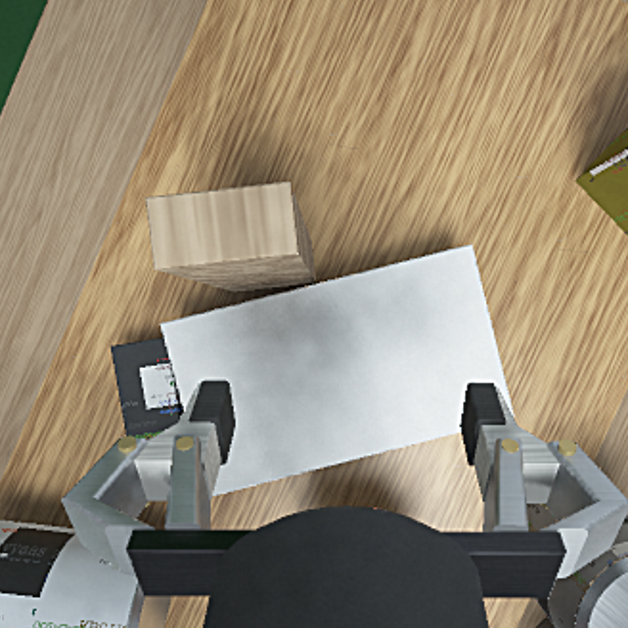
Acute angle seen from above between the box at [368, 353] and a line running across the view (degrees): 14 deg
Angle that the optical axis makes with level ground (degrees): 87 deg
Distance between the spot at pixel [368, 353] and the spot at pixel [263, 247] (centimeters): 12cm
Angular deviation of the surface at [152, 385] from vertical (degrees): 90 deg
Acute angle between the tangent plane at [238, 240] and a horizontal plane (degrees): 0 deg
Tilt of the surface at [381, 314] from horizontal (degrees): 0 deg
